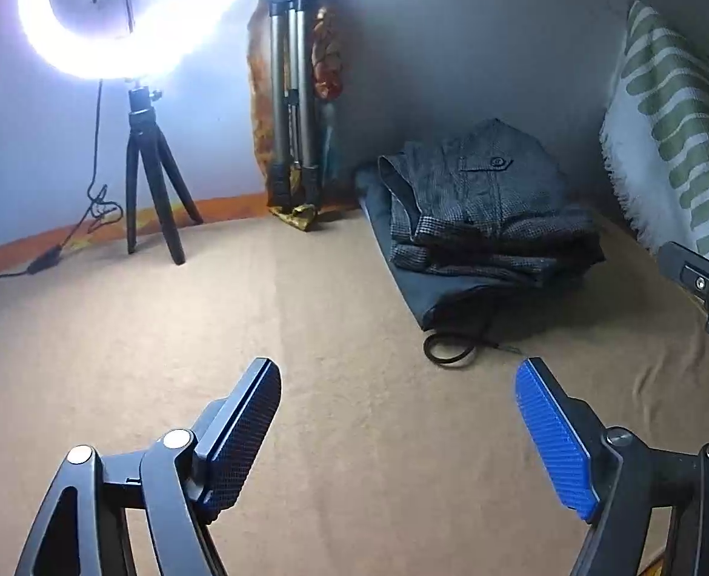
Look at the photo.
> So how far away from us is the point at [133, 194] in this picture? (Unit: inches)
14.5 in
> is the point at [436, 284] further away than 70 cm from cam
No
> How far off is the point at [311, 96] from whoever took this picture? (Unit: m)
0.384 m
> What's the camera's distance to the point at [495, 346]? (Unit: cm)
31.3 cm
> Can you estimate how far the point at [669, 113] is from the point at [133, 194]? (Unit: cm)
75.6 cm
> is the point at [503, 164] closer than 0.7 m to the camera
Yes
